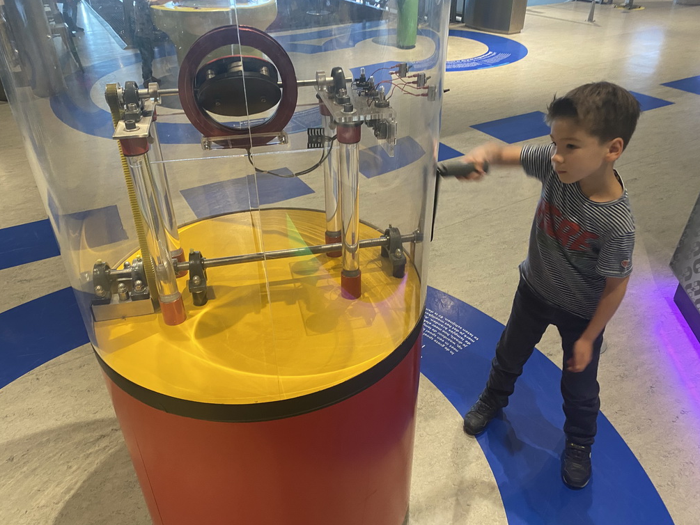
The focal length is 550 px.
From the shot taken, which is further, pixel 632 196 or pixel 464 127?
pixel 464 127

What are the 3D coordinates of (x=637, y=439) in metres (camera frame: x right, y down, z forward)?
(0.84, 0.52, 1.59)

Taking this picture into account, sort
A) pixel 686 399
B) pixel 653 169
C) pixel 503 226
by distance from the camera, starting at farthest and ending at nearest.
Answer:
pixel 653 169 > pixel 503 226 > pixel 686 399

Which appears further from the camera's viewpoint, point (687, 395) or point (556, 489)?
point (687, 395)

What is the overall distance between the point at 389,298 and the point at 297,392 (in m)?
0.32

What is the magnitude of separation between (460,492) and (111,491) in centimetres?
93

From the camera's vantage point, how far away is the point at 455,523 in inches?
54.2

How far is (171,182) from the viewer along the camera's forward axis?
1.33m

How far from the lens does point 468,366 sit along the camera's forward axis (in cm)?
183

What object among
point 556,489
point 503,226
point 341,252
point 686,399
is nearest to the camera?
point 341,252

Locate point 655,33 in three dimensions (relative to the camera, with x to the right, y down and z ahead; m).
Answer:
(3.75, -2.81, 6.72)

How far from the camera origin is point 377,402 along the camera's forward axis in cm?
100

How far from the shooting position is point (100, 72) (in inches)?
41.5

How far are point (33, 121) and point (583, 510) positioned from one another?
152 centimetres

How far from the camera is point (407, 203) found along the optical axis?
125 cm

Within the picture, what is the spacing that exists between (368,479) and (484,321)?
109 cm

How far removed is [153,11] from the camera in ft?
3.30

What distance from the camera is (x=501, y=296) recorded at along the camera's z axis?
2171 mm

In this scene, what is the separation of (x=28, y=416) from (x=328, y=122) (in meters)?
1.34

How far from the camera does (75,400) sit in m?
1.73

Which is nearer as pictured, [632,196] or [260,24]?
[260,24]

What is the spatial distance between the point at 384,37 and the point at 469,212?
175 cm

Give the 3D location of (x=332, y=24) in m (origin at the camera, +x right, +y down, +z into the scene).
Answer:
(-0.04, -0.50, 1.15)
